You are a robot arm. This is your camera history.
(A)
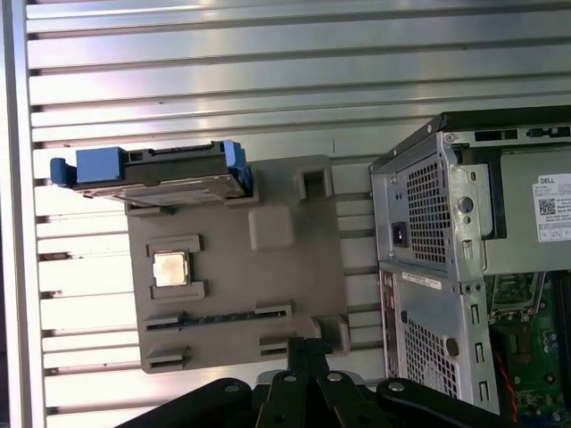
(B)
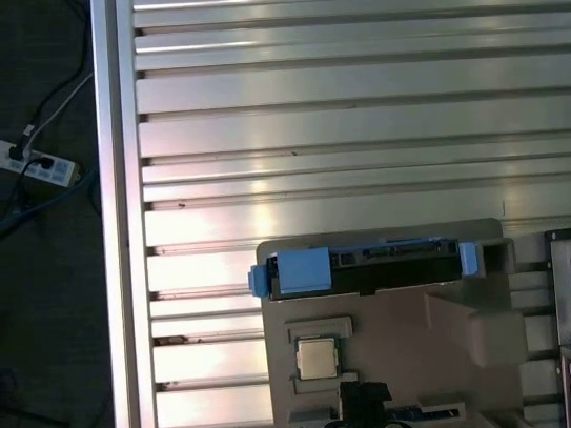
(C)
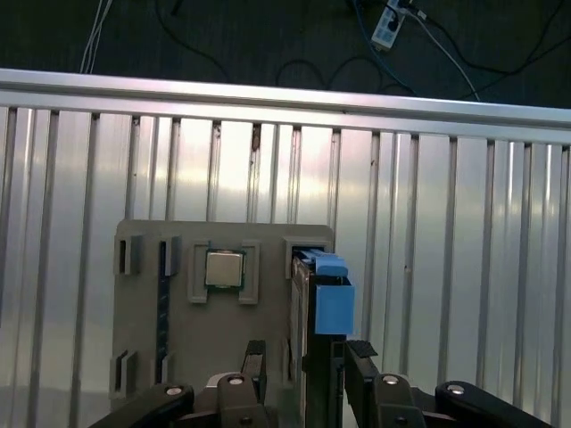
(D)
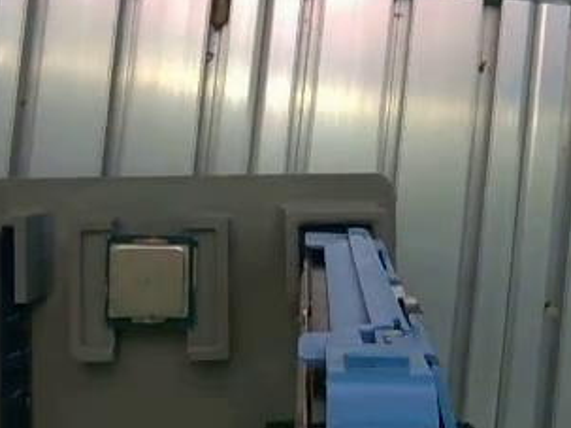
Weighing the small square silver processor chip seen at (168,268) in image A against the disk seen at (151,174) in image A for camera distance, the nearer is the disk.
